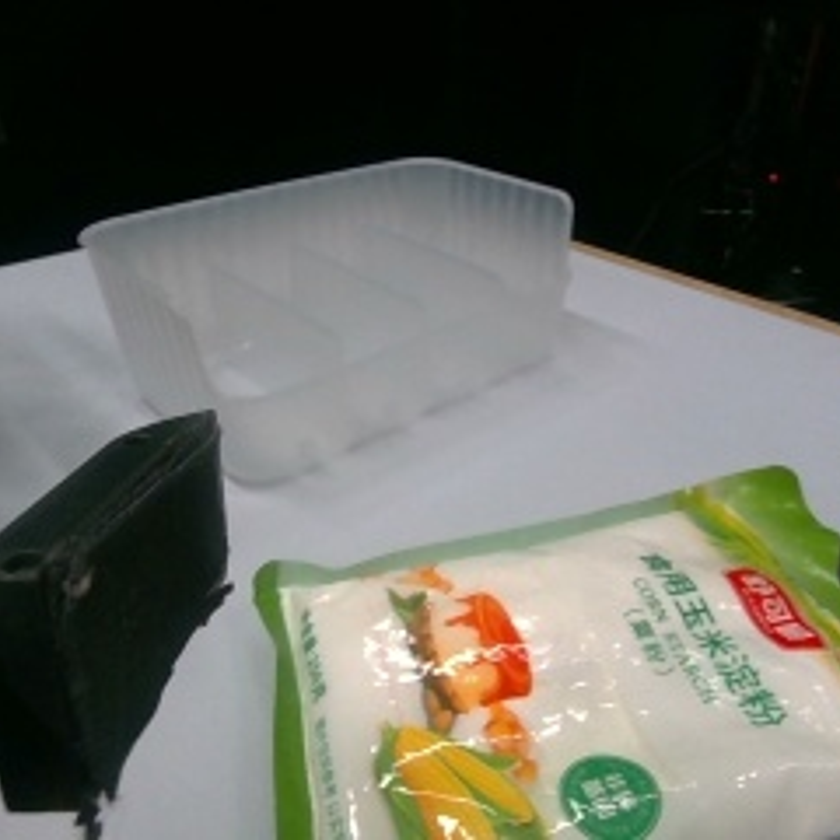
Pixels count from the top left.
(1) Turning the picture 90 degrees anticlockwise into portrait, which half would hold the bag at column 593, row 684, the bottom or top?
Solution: top
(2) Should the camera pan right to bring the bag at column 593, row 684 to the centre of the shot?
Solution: yes
